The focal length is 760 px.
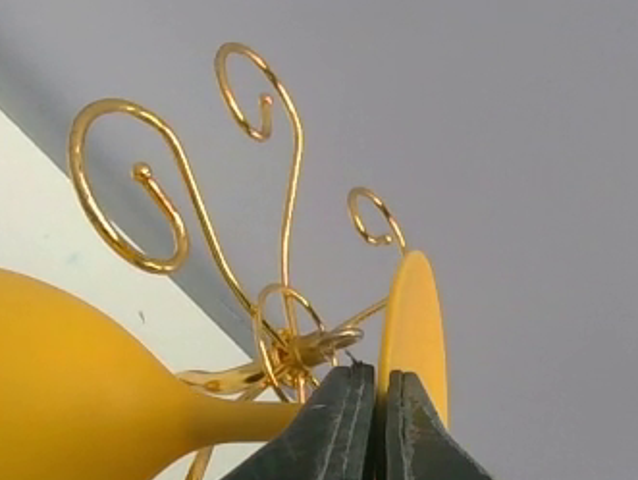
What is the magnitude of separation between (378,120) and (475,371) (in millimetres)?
348

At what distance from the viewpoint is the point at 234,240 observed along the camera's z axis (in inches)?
31.55

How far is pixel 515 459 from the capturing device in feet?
3.210

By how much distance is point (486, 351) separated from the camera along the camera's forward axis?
0.858m

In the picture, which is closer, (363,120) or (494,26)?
(494,26)

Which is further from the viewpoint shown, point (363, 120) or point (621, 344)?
point (621, 344)

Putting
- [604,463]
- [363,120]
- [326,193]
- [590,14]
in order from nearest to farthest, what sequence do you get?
[590,14], [363,120], [326,193], [604,463]

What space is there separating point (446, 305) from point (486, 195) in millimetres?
150

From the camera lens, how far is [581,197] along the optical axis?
713 mm

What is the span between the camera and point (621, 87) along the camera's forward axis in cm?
63.8

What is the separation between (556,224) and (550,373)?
22.0 cm

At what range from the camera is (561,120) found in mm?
665

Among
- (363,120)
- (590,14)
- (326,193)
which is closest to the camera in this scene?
(590,14)

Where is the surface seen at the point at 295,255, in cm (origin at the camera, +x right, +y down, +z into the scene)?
(-2.2, 1.7, 80.3)

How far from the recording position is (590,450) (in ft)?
3.115

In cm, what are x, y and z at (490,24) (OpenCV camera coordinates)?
(14.2, -17.8, 62.3)

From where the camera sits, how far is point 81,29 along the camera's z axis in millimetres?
681

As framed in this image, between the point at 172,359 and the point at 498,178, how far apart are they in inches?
14.06

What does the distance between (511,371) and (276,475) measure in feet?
2.714

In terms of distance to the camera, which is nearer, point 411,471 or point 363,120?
point 411,471

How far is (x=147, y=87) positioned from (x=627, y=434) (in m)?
0.704

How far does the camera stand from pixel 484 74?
0.650 m

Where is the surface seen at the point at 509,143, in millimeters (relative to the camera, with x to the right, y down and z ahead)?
(176, -89, 688)
